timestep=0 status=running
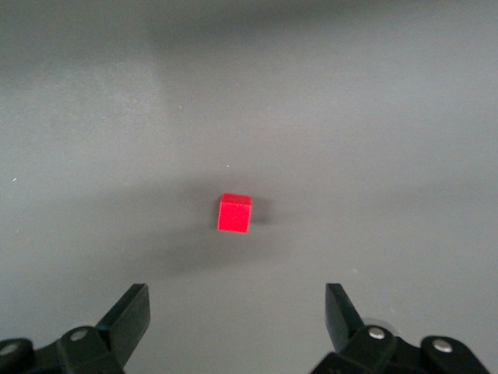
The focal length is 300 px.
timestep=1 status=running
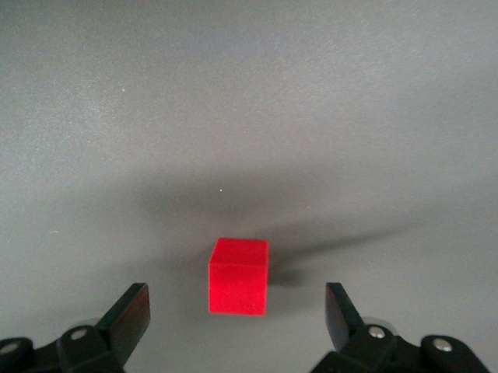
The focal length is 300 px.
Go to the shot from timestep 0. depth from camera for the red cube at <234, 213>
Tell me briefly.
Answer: Around 13.5 inches.
